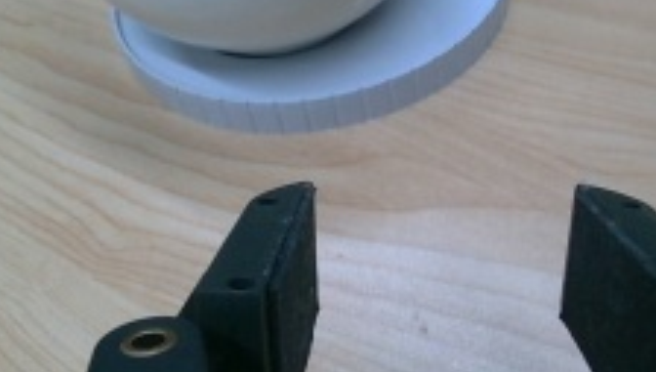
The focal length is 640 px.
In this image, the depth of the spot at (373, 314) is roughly one hundred eighty-three millimetres.
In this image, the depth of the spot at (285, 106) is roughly two hundred twenty-seven millimetres.
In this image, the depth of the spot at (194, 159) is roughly two hundred thirty-five millimetres.
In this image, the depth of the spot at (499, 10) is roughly two hundred forty-seven millimetres.
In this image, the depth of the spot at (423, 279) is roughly one hundred eighty-eight millimetres.
